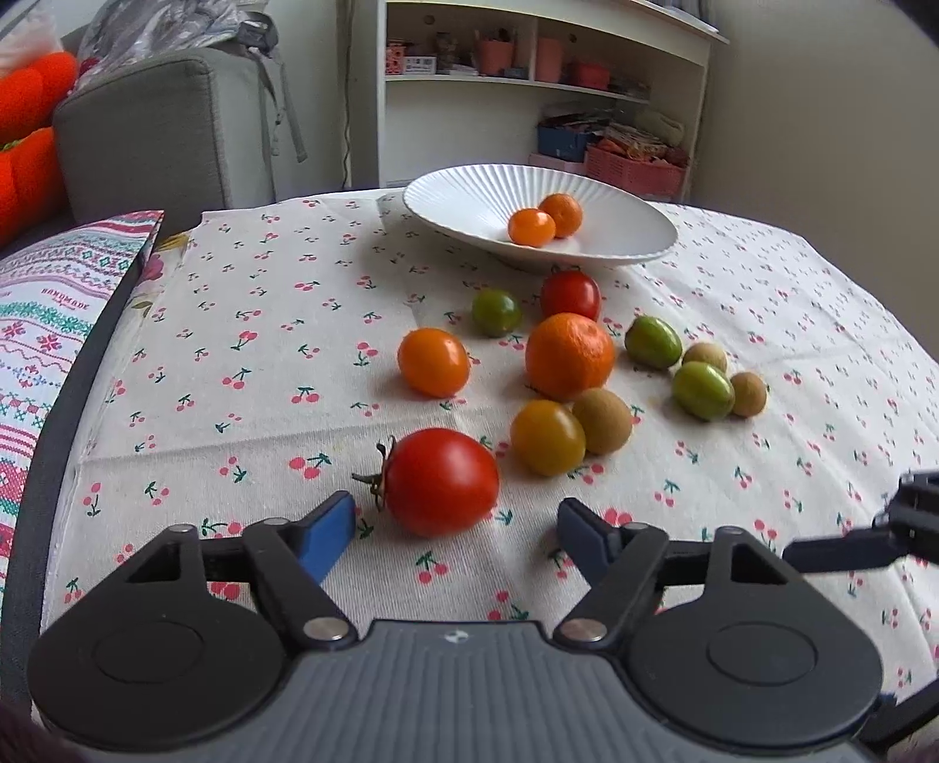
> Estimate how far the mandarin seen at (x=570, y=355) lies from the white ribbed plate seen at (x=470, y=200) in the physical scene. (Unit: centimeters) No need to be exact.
They're about 22 centimeters apart.
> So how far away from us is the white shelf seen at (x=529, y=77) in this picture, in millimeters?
Depth: 964 millimeters.
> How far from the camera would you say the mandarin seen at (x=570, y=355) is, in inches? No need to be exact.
The mandarin seen at (x=570, y=355) sits about 7 inches away.
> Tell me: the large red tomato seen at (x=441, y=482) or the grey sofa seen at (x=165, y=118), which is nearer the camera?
the large red tomato
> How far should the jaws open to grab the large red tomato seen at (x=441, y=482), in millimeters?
Looks like 39 millimeters.
